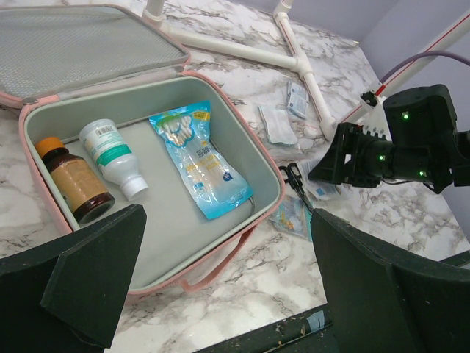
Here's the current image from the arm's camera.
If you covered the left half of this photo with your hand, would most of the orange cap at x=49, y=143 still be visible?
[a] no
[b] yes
a
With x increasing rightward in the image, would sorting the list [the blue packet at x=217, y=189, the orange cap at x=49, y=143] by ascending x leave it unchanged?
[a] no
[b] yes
a
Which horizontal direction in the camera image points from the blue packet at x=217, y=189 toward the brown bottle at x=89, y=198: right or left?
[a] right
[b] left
b
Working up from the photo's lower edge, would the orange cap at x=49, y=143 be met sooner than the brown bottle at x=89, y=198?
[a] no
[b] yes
a
